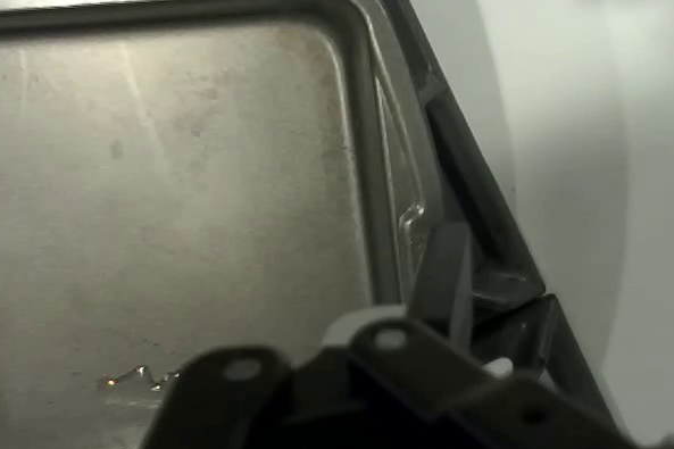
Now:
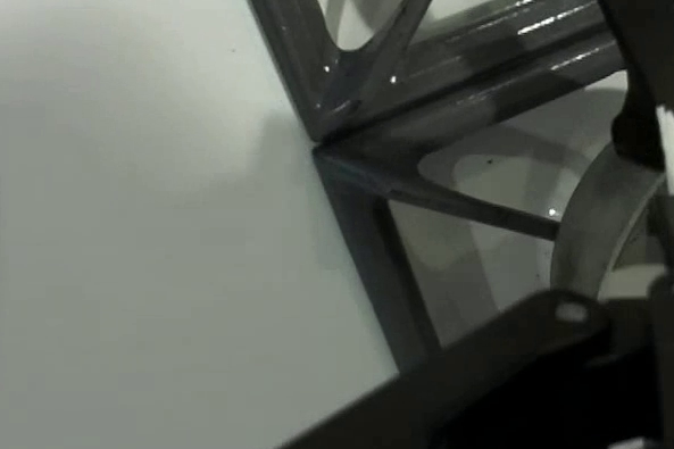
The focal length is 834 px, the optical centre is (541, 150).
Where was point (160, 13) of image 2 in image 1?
out of view
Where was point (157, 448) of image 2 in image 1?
out of view
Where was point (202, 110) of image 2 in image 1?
out of view
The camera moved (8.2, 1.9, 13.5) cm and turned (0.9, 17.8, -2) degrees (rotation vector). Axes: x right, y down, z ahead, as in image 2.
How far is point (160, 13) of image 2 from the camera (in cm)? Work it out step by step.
Same point in image 1: out of view, so can't triangulate
Depth ≈ 25.5 cm
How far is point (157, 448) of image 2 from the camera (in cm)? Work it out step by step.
Same point in image 1: out of view, so can't triangulate
Depth ≈ 29.6 cm
